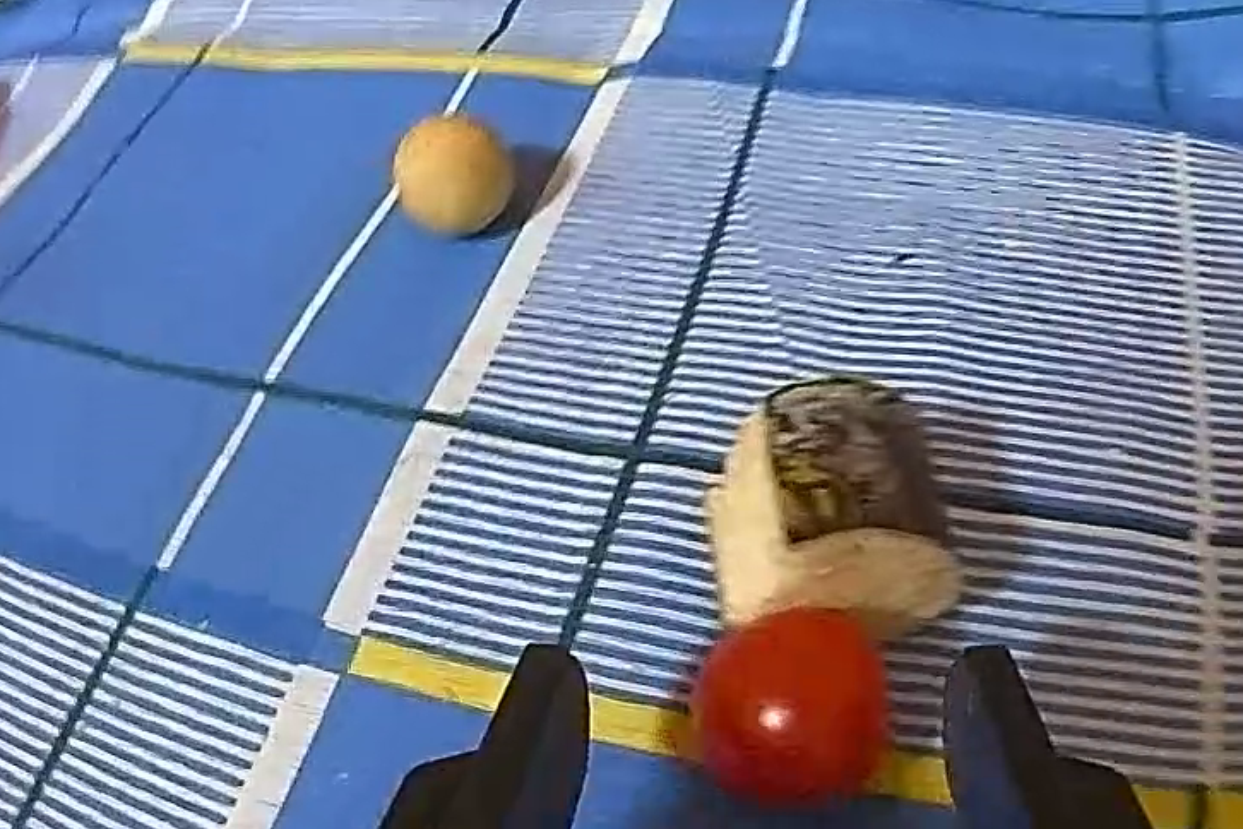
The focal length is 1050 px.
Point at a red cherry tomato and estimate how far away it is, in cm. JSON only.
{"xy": [788, 708], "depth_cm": 12.2}
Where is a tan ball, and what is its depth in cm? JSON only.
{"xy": [452, 172], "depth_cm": 20.2}
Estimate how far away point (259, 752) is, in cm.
14.1
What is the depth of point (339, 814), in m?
0.134
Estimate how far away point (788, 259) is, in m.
0.205
